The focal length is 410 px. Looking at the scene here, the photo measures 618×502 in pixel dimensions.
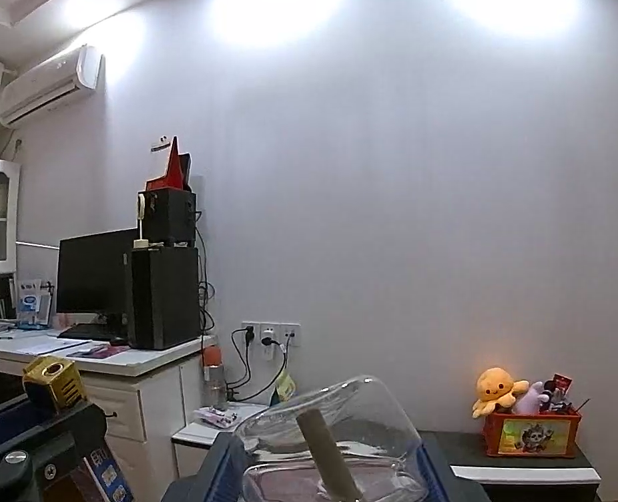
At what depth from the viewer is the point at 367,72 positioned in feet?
4.996

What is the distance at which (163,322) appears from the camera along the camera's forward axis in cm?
136.6

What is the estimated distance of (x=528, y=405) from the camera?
1116 millimetres

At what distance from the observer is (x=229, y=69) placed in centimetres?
168.8

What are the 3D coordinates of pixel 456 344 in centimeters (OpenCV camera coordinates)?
(52.3, 31.7, 136.8)

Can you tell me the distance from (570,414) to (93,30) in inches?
118.02

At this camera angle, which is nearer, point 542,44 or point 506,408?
point 506,408

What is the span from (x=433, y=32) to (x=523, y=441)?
1568 mm

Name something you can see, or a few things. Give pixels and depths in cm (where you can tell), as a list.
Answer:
- clear glass bottle (338, 485)
- low dark cabinet (530, 476): 95.6 cm

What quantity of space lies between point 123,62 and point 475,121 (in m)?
1.723

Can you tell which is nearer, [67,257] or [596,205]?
[596,205]

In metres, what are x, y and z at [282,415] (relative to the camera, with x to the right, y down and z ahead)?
(-0.008, 0.047, 0.112)

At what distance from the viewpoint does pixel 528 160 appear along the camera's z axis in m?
1.341

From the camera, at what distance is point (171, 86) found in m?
1.766

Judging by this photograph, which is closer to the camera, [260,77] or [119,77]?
[260,77]

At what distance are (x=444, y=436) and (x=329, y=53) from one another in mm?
1559

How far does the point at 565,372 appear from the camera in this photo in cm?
124.8

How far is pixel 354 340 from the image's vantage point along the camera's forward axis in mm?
1467
